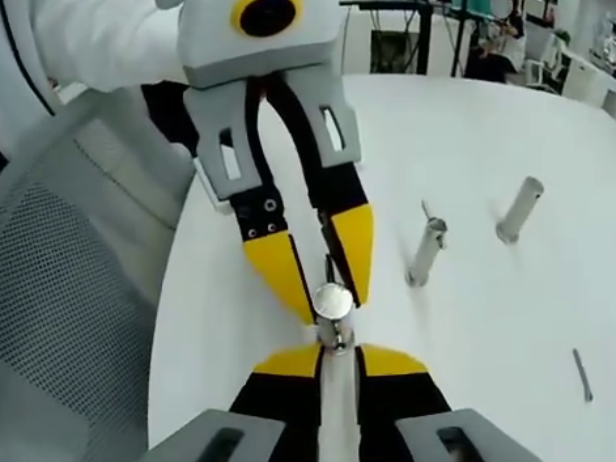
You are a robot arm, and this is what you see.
closer to camera (the point at (101, 279) vs the point at (403, 199)) = point at (101, 279)
foreground pick, the point at (219, 18) vs the point at (433, 204) = point at (219, 18)
the point at (262, 292) distance to camera (centimeters) = 20.6
point-to-point distance the point at (548, 257)–the point at (433, 204) (centimeters) = 13.1
real distance the point at (403, 199) to the point at (101, 279) (centimeters) = 28.9
